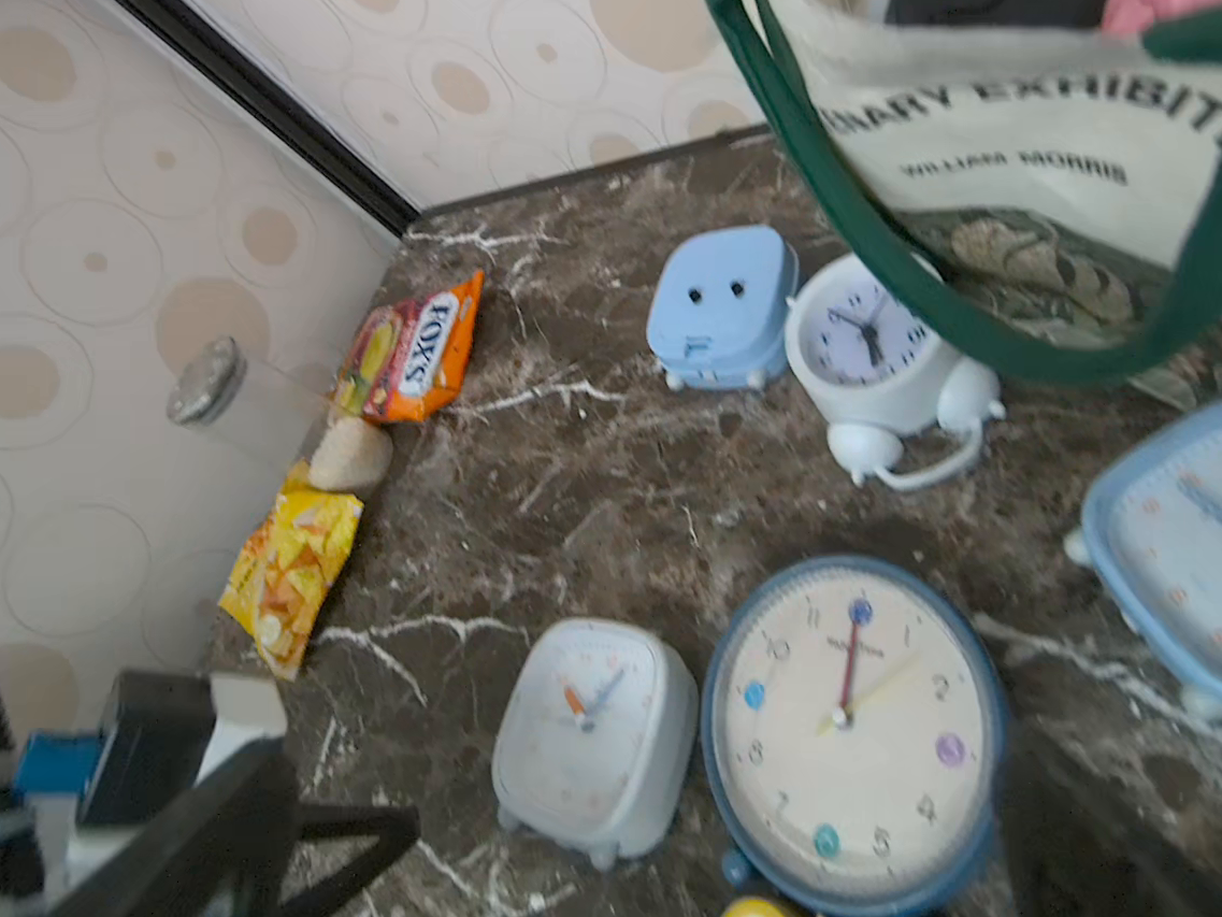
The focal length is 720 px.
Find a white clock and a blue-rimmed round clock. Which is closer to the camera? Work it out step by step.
White clock: pixel (886, 377), depth ~ 35.9 cm
Blue-rimmed round clock: pixel (857, 722), depth ~ 29.2 cm
Compare the depths: 29.2 < 35.9
Answer: blue-rimmed round clock
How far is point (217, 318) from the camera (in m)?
0.71
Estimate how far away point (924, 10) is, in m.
0.33
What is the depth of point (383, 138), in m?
0.77
